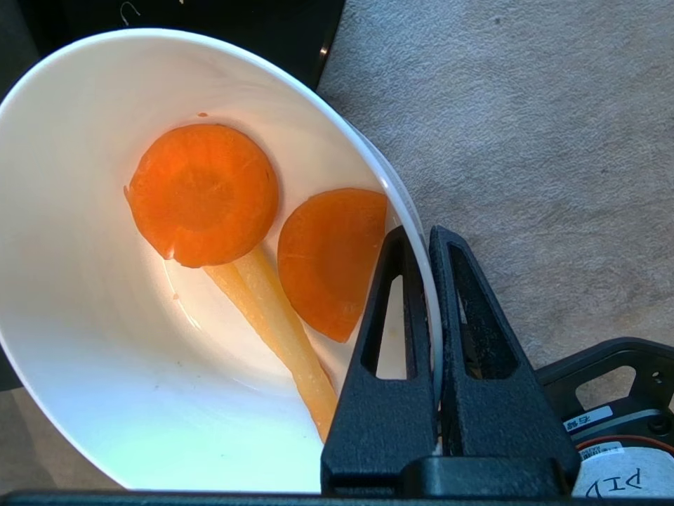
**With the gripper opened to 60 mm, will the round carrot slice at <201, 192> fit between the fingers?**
yes

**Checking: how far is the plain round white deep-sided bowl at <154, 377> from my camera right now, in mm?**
147 mm

